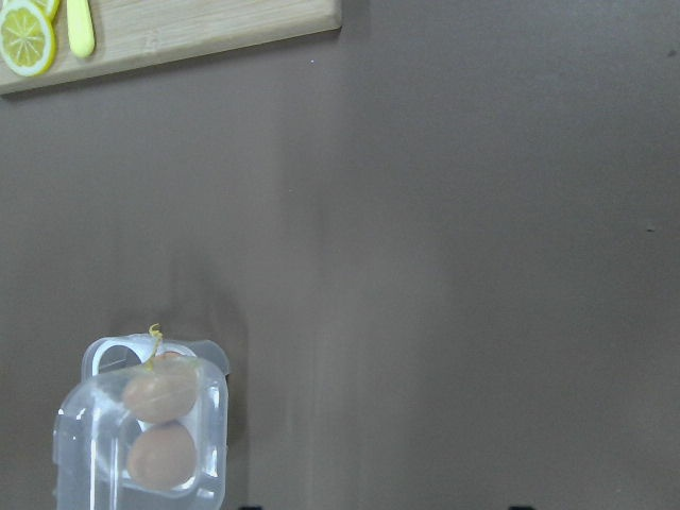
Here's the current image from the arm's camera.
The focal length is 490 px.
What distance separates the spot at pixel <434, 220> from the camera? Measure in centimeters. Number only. 30.8
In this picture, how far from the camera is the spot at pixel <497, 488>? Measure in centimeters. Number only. 29.4
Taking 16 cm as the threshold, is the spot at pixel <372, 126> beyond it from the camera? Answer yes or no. yes
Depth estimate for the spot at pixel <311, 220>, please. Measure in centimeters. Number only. 33.7
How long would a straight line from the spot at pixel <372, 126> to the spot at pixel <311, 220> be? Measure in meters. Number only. 0.074
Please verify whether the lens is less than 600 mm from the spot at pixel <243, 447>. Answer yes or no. yes
